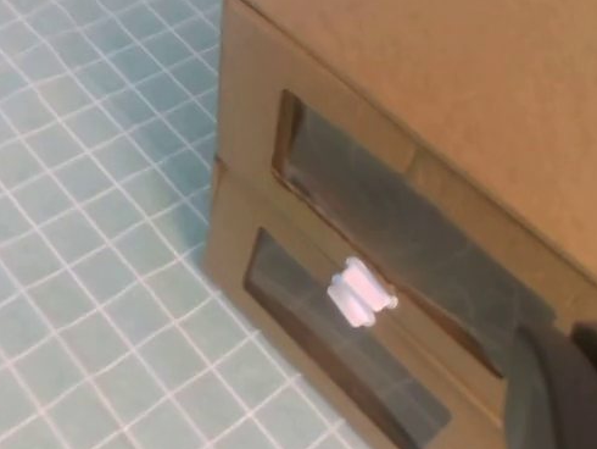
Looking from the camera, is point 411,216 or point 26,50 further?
point 26,50

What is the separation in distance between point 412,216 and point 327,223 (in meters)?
0.072

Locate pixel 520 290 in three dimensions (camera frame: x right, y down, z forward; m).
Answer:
(0.106, 0.032, 0.354)

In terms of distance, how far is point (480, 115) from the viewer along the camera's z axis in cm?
35.6

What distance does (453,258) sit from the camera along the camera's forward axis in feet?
1.244

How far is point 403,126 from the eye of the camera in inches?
13.78

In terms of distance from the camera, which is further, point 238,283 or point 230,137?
point 238,283

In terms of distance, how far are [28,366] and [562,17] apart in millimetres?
437

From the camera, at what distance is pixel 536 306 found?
352 mm

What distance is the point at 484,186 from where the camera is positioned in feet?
1.092

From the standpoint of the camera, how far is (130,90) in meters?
0.741

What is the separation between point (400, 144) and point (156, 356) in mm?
305

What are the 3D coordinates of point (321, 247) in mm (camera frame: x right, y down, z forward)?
(14, 14, 462)

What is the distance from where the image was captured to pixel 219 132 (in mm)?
475

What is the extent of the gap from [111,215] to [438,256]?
353mm

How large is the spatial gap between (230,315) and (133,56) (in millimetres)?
323

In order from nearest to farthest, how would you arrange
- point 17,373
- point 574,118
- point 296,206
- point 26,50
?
point 574,118 < point 296,206 < point 17,373 < point 26,50

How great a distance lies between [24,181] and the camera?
2.154 ft

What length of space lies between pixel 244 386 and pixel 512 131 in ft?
1.015

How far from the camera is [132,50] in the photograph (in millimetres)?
777

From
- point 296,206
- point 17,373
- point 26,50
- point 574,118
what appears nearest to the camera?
point 574,118

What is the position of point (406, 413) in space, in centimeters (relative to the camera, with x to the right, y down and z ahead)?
(7.2, 12.6, 49.1)

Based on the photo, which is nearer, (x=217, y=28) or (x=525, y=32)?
(x=525, y=32)
